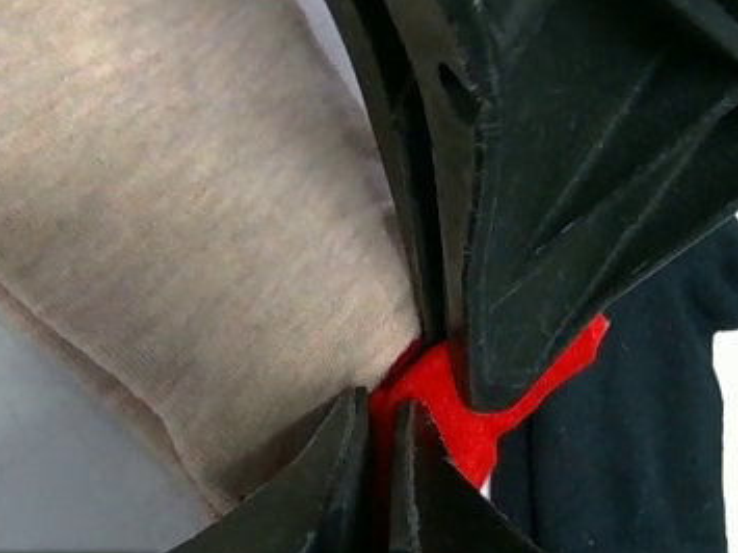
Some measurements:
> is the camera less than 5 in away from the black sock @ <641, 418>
nope
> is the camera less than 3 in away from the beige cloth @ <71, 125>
nope
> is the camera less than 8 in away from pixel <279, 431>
yep
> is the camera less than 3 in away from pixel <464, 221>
nope
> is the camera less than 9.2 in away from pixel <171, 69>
yep
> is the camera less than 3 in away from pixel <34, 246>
nope
